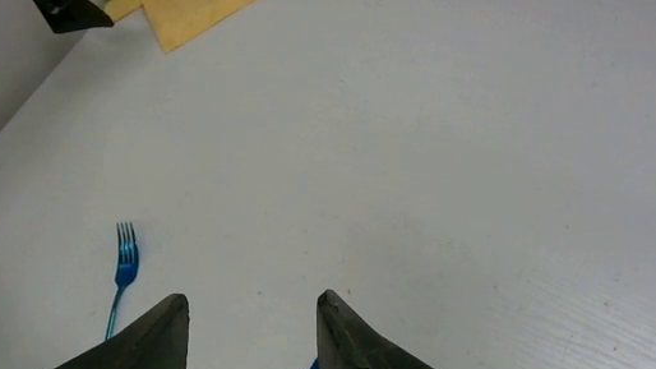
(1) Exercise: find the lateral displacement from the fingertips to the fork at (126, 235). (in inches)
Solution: 5.0 inches to the left
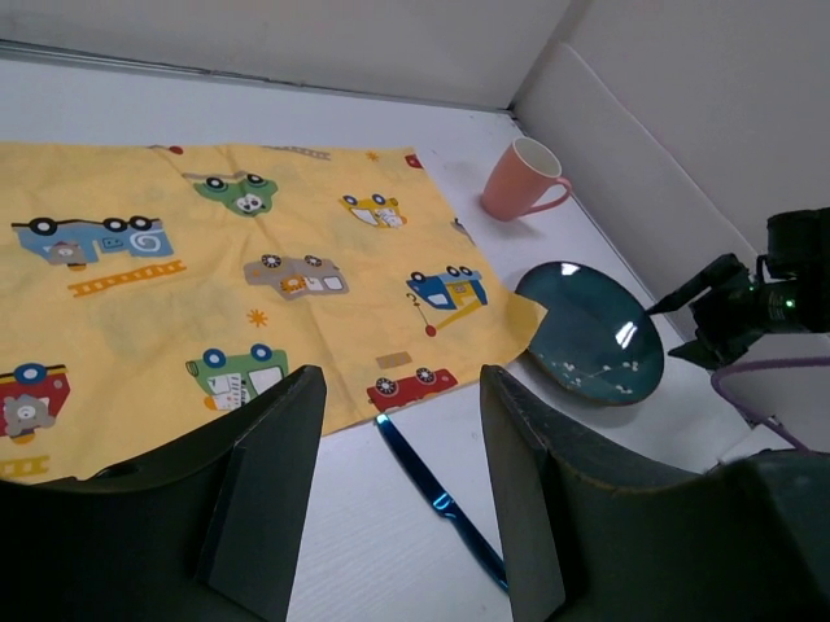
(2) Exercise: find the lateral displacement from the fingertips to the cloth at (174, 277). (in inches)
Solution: 8.4 inches to the left
